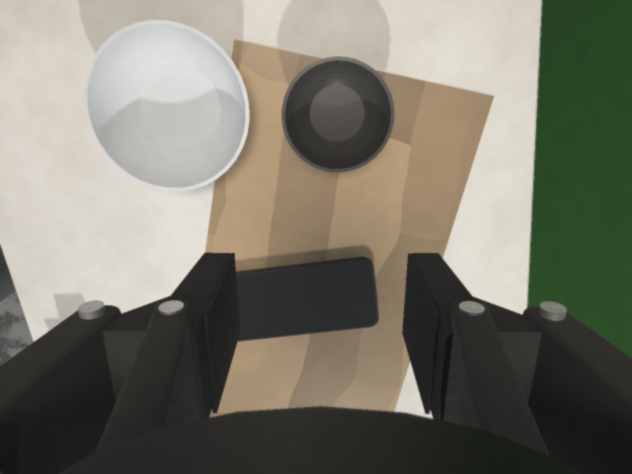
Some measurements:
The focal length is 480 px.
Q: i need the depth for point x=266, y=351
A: That's 51.0 cm.
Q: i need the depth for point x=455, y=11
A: That's 39.9 cm.
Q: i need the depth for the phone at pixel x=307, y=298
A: That's 48.0 cm.
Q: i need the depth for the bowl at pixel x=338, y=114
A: That's 42.4 cm.
